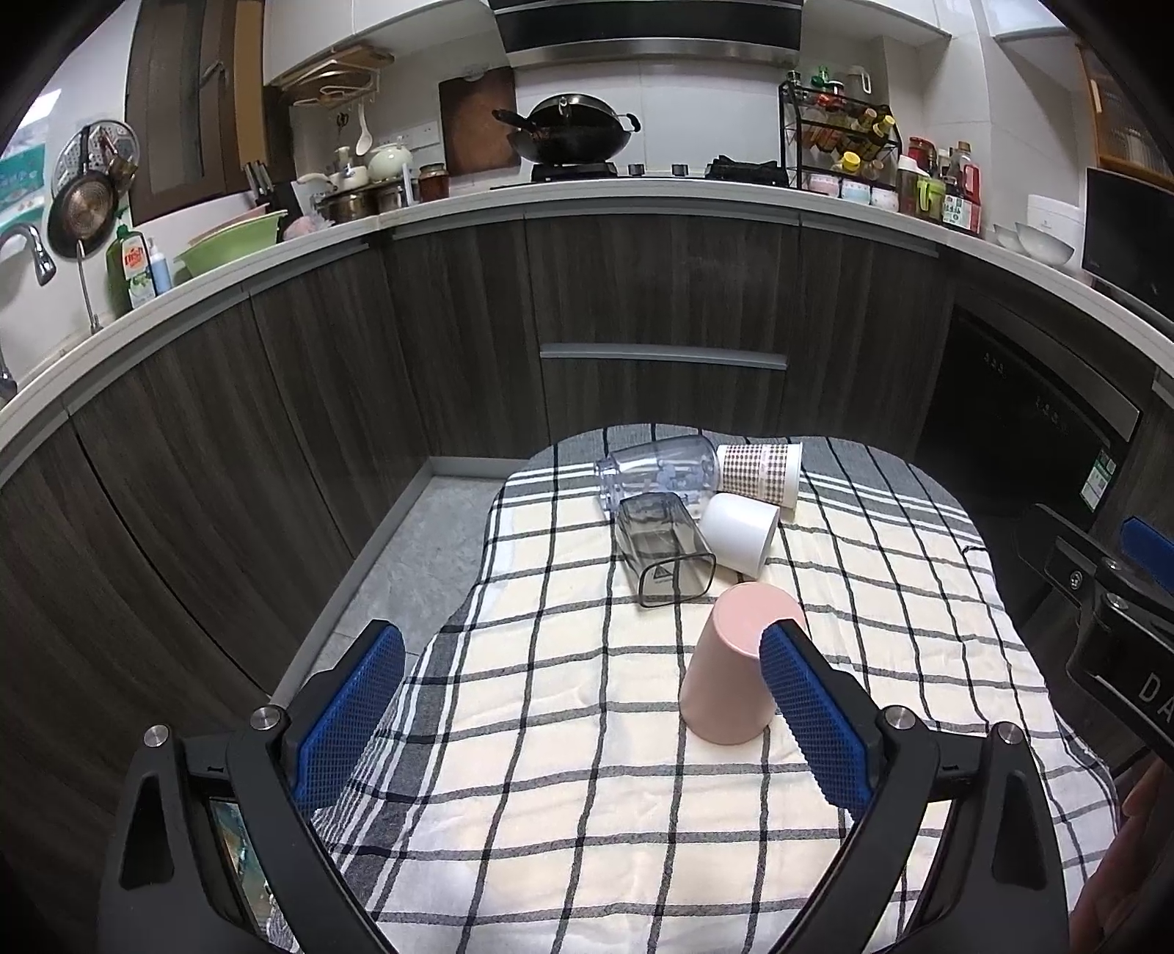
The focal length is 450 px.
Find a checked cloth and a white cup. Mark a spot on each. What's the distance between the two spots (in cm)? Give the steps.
Checked cloth: pixel (532, 796), depth ≈ 25.8 cm
White cup: pixel (735, 525), depth ≈ 37.9 cm
Gap across the image ≈ 24.6 cm
Depth gap = 37.9 - 25.8 = 12.1 cm
Distance = sqrt(gap across the image^2 + depth gap^2) = sqrt(24.6^2 + 12.1^2) = 27.4 cm
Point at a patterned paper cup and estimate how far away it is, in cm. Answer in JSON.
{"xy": [764, 472], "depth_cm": 44.6}
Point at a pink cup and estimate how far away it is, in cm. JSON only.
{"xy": [727, 704], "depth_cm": 25.0}
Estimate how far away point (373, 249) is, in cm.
90.9
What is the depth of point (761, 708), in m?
0.248
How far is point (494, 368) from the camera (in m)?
1.121
